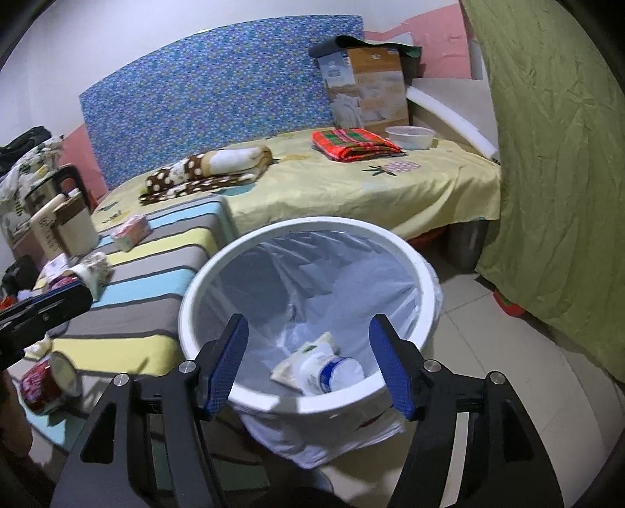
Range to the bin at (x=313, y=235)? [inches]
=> 12.4 in
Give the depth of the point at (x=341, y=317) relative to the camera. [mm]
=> 319 mm
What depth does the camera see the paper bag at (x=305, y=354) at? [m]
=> 0.285 m
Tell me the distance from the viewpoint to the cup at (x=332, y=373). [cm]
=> 23.5 cm
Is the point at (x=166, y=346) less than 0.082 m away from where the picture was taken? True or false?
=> false
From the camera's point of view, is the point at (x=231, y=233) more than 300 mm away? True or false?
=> true
